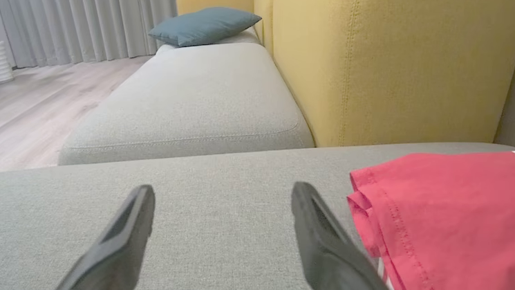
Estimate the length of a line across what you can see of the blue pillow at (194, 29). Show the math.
Actual size ≈ 51.1 cm
Opposite edges: (159, 40), (251, 13)
Size in the image = sqrt((251 - 159)^2 + (40 - 13)^2) = 96 px
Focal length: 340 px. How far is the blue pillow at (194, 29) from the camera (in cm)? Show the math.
Depth = focal length * actual size / size in the image = 340 * 51.1 / 96 = 181.0 cm
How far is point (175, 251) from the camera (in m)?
0.32
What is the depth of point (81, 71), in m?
3.35
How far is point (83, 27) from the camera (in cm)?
367.4
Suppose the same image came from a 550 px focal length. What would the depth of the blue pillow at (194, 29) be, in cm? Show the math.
Depth = focal length * actual size / size in the image = 550 * 51.1 / 96 = 292.8 cm
